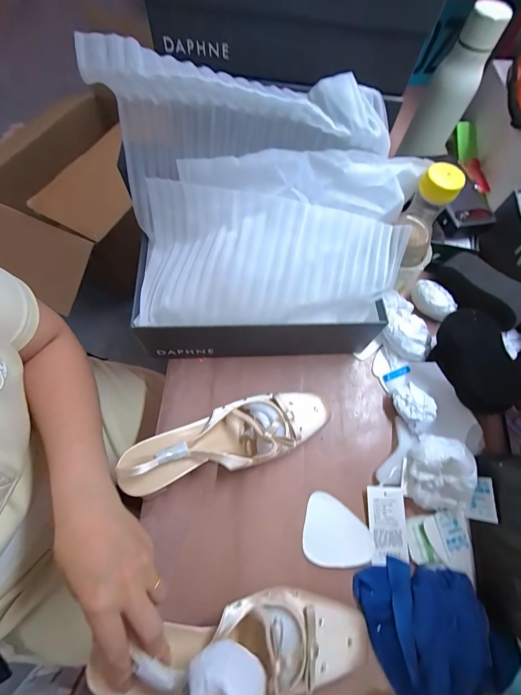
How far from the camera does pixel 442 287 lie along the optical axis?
1.526ft

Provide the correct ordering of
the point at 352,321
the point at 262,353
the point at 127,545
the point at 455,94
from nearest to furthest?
1. the point at 127,545
2. the point at 352,321
3. the point at 262,353
4. the point at 455,94

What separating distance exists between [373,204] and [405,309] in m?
0.18

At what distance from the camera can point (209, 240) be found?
0.34 meters

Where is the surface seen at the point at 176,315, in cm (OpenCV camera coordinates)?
(-9.3, -3.6, 34.7)

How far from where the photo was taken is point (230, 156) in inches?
12.23

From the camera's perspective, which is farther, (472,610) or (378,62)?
(378,62)

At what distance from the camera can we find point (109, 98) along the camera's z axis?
3.552 ft

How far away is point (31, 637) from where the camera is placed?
0.36m

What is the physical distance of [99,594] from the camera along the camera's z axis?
0.23m

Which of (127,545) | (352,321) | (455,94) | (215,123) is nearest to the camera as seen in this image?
(127,545)

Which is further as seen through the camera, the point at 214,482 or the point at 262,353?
the point at 262,353

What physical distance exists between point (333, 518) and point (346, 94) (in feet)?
1.40

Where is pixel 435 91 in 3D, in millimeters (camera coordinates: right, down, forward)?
(279, -409, 496)

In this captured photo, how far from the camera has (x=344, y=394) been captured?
42.2 centimetres

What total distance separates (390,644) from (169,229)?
0.49m

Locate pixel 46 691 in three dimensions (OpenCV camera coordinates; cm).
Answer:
(-39.6, 63.6, 57.4)

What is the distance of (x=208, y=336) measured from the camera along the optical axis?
1.200 ft

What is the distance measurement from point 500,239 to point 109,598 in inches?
27.86

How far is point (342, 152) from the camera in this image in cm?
30.4

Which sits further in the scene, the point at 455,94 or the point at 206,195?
the point at 455,94

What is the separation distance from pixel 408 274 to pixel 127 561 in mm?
440

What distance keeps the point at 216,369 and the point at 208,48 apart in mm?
363
